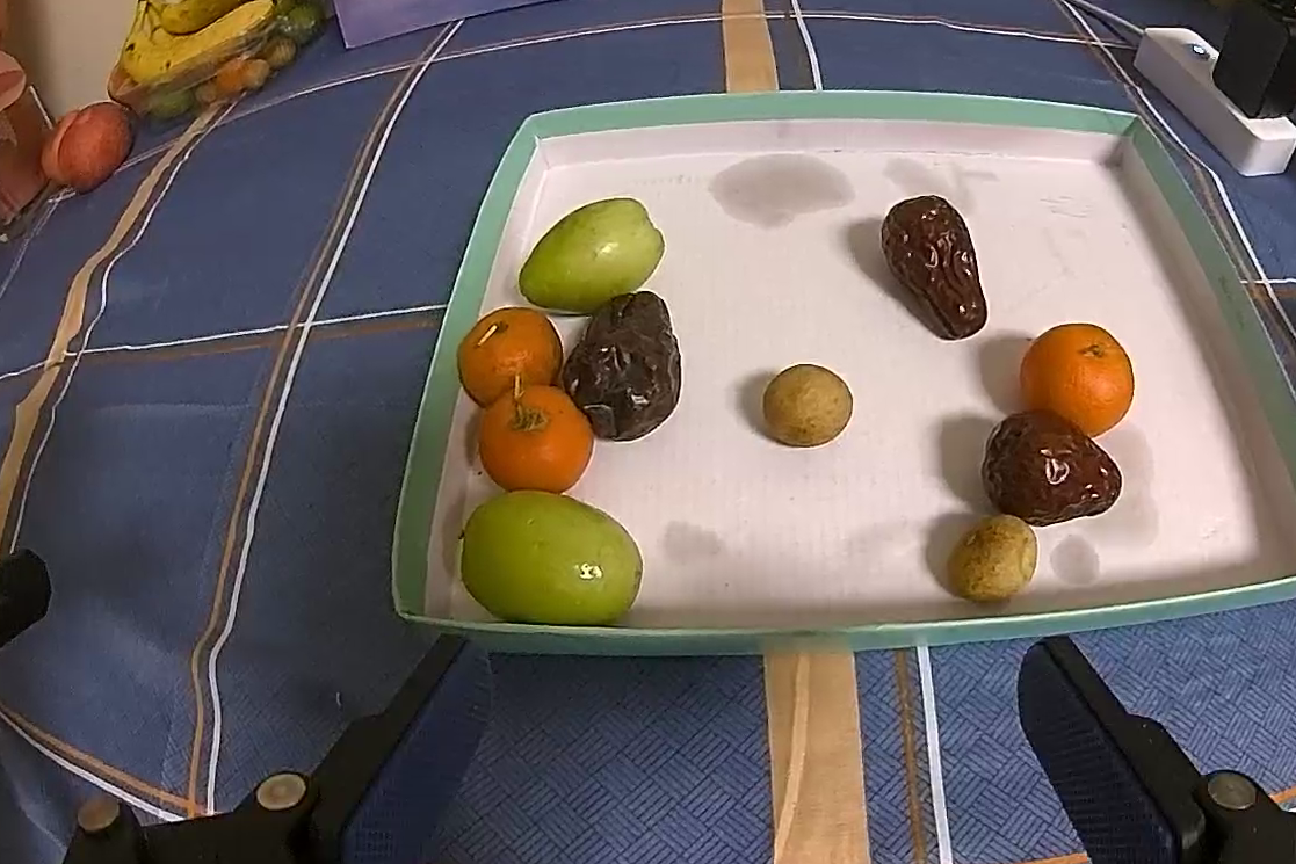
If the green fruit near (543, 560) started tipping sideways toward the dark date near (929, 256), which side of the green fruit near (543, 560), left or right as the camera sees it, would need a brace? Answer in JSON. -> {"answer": "right"}
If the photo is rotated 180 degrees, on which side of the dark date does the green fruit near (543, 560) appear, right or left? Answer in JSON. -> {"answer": "right"}
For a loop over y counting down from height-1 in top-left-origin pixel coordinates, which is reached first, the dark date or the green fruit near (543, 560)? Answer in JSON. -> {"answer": "the green fruit"}
